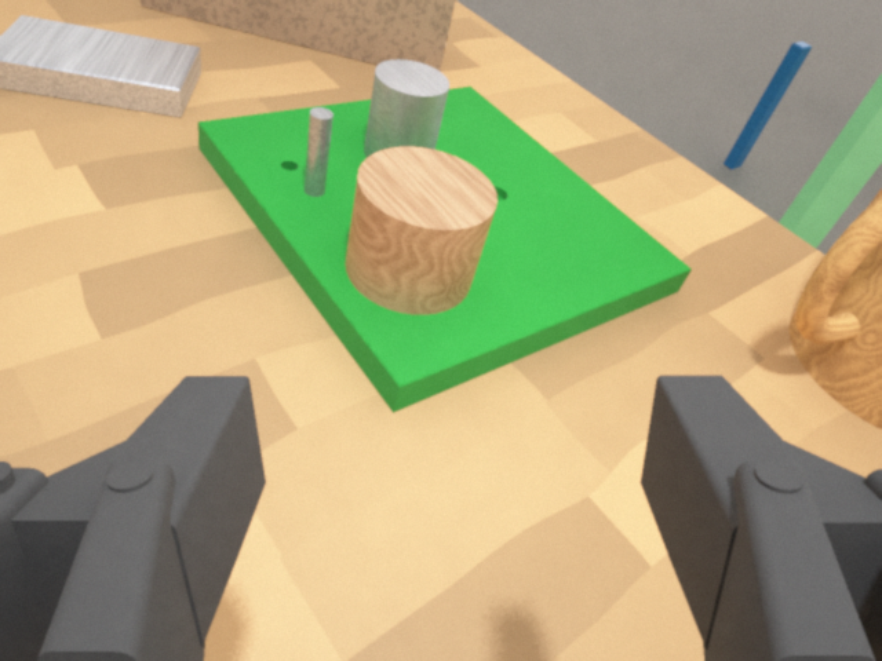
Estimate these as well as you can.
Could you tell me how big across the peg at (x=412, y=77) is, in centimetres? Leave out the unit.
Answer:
3.1
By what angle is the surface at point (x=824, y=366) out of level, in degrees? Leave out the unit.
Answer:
85
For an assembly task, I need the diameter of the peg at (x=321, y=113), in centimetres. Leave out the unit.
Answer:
0.8
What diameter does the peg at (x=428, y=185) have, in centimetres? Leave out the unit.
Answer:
4.7
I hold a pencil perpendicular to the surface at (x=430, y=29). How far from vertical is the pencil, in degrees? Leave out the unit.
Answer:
90
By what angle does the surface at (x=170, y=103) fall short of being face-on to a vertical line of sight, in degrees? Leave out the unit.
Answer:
90
